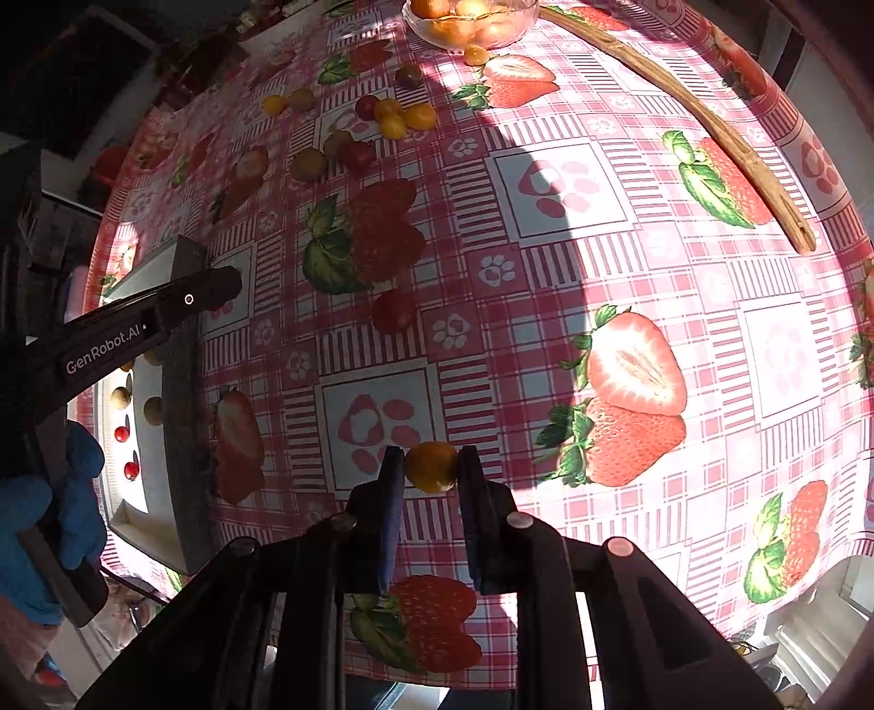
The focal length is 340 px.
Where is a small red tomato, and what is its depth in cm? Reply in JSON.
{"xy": [396, 306], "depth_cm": 17.2}
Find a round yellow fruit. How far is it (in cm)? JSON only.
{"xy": [429, 464], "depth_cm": 11.3}
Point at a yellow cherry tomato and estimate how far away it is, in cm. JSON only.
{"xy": [420, 117], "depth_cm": 17.6}
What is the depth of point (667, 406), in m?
0.135
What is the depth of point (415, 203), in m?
0.185
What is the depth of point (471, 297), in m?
0.169
